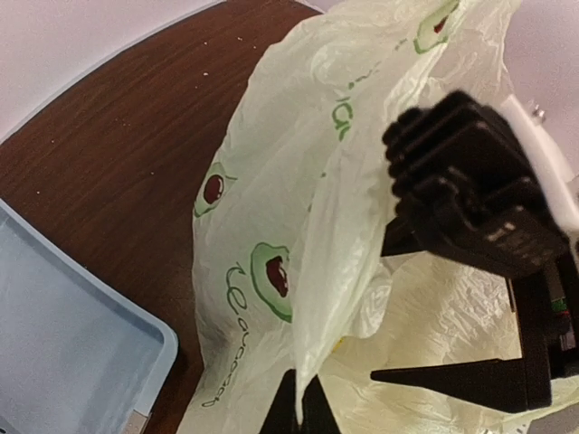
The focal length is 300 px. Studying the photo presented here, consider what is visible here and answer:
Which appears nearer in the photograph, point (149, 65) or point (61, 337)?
point (61, 337)

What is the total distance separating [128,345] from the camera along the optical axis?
240 mm

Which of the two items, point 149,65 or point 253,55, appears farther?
point 253,55

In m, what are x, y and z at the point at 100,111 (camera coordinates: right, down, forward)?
(-0.266, -0.156, 0.334)

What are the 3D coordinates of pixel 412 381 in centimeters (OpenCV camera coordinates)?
(5.2, 7.1, 12.0)

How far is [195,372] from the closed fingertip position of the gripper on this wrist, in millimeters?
196

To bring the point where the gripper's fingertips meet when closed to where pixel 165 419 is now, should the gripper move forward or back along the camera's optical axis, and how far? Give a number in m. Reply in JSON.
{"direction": "forward", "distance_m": 0.128}

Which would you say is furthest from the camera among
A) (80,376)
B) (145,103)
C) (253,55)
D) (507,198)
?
(253,55)

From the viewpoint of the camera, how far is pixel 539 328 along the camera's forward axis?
0.278ft

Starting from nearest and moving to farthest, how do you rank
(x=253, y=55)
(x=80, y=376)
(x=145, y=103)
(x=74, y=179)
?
(x=80, y=376), (x=74, y=179), (x=145, y=103), (x=253, y=55)

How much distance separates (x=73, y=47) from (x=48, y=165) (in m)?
0.20

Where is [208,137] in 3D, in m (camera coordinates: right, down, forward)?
(-0.108, -0.108, 0.348)

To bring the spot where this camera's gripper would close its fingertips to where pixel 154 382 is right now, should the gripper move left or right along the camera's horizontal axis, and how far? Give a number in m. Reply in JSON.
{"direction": "left", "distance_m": 0.096}

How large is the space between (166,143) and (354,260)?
0.32 metres

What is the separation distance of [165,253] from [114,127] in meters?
0.19

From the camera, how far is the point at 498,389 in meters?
0.09

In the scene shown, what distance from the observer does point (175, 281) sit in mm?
275

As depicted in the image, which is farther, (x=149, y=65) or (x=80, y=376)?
(x=149, y=65)

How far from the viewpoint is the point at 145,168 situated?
12.41 inches

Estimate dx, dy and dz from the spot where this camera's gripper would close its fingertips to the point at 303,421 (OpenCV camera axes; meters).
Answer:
(0.000, -0.004, -0.027)

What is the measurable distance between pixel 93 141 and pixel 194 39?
248 mm

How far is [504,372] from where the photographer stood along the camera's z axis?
88mm

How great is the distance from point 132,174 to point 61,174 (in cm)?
9.9

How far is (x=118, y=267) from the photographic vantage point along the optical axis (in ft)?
0.88

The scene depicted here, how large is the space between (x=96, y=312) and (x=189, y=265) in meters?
0.11

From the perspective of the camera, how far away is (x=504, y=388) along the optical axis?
85 millimetres

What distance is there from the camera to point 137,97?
0.35 metres
